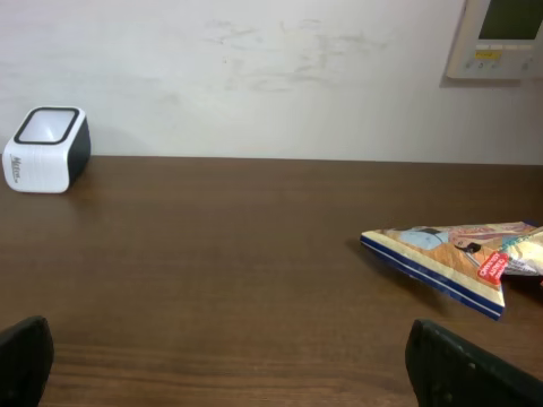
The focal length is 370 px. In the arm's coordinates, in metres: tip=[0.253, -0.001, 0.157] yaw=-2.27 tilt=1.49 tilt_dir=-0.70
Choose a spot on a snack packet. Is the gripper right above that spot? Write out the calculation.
Snack packet: pixel (458, 258)
Going straight down, the gripper lands: below the image
Error right in the image ≈ 0.194 m
Error up in the image ≈ 0.179 m
Image right, in the arm's axes = (cos(yaw), sin(yaw)) = (cos(-2.27), sin(-2.27)) = (-0.644, -0.765)
Image up, in the arm's axes = (-sin(yaw), cos(yaw)) = (0.765, -0.644)
Move = error right * image right + error up * image up = 0.194 * (-0.644, -0.765) + 0.179 * (0.765, -0.644) = (0.012, -0.264) m
Target = tip + move = (0.253, -0.001) + (0.012, -0.264) = (0.265, -0.265) m
Distance to move = sqrt(0.012^2 + (-0.264)^2) = 0.264 m
Lined up (within 0.02 m)? 0.264 >= 0.02, so no
